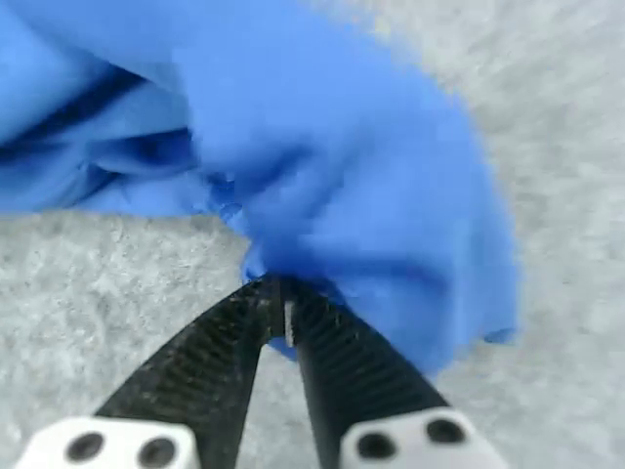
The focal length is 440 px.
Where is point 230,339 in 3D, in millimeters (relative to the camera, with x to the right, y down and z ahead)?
(-18, 26, 105)

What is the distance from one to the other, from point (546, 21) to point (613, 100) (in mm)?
48

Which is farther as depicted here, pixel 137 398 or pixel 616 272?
pixel 616 272

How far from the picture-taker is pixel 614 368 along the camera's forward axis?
21.3 centimetres

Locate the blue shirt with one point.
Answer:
(322, 148)

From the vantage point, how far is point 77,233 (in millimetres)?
154

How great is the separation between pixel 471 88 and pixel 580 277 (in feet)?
0.329

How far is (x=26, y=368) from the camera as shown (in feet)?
0.500

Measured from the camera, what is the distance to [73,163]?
0.445 feet

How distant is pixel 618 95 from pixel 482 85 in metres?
0.068

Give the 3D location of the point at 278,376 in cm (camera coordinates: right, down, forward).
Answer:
(-1.1, 5.8, 17.4)

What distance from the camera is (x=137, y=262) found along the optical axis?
0.159 m

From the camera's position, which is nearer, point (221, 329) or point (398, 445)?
point (398, 445)

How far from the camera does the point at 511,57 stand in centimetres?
18.1

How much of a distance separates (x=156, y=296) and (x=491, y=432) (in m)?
0.158

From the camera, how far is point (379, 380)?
93 millimetres

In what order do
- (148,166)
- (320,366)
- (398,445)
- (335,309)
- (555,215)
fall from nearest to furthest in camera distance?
(398,445)
(320,366)
(335,309)
(148,166)
(555,215)

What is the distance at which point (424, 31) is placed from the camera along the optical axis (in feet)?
0.565
